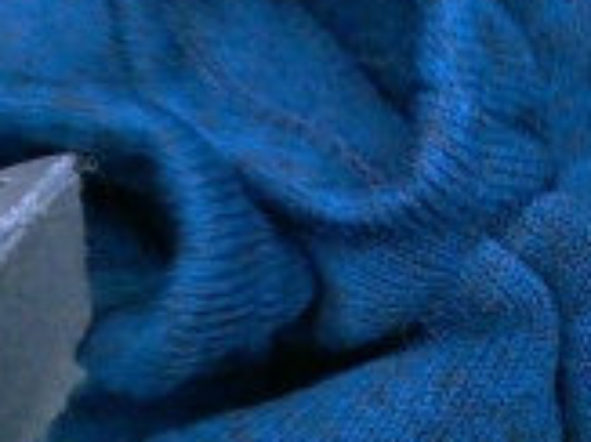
Q1. Any blue knitted garment in view? Write 1 for yes and 0 for no.
A1. 1

